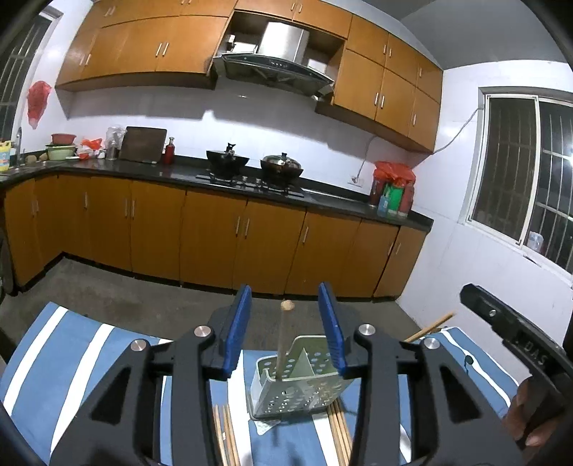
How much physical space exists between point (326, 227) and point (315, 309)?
0.629m

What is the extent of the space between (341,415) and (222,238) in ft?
4.032

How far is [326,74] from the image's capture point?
5.063 ft

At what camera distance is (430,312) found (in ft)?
4.913

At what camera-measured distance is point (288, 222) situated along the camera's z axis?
55.49 inches

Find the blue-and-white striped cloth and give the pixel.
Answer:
(72, 355)

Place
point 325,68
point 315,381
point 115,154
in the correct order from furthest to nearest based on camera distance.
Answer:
point 325,68 > point 115,154 > point 315,381

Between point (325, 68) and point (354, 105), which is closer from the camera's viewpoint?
point (354, 105)

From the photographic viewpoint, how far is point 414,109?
149.4 cm

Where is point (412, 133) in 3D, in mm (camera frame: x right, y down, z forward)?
(1113, -871, 1569)

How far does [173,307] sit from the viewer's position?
1225 mm

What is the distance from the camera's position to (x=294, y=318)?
1440 millimetres

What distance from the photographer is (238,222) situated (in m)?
1.342

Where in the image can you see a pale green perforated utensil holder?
(299,389)

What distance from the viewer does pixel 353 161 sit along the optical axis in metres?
1.941

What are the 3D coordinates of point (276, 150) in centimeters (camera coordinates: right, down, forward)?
(-7.6, -69.7, 177.5)

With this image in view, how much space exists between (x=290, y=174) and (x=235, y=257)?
68.3 centimetres

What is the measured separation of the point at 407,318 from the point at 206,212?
1.872 meters

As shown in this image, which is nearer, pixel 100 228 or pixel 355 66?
pixel 100 228
